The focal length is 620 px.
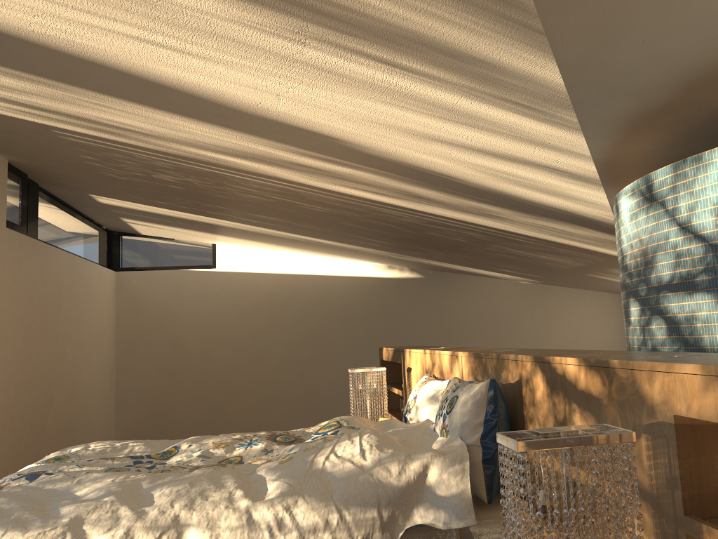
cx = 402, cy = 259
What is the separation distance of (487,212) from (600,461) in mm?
3465

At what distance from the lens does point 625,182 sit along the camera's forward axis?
11.8ft

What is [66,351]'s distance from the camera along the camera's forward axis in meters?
5.53

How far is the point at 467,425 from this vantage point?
7.10ft

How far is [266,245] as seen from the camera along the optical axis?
7168 mm

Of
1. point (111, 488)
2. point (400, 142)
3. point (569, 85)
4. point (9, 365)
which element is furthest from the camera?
point (9, 365)

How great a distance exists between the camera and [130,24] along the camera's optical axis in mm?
2291

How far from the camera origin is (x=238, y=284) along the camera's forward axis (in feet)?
24.2

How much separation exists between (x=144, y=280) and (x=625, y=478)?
691cm

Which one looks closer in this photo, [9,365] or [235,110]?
[235,110]

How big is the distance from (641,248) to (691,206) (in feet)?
1.25

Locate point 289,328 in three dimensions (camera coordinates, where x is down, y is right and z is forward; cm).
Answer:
(81, -136, 742)

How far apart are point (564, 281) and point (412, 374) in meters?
3.95

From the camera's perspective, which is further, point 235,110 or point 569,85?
point 235,110

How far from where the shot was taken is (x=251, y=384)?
286 inches

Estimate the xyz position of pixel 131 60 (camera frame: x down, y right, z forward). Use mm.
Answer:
(-837, -1137, 2603)

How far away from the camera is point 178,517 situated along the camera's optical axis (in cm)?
187

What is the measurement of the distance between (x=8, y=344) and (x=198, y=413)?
2987 mm

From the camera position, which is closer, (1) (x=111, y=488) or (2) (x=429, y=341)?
(1) (x=111, y=488)

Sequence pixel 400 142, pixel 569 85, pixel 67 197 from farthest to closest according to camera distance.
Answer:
pixel 67 197 > pixel 400 142 > pixel 569 85

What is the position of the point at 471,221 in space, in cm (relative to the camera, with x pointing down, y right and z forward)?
(-31, 55, 490)

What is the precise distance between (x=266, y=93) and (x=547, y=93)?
4.07 feet

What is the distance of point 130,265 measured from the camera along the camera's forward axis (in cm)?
728
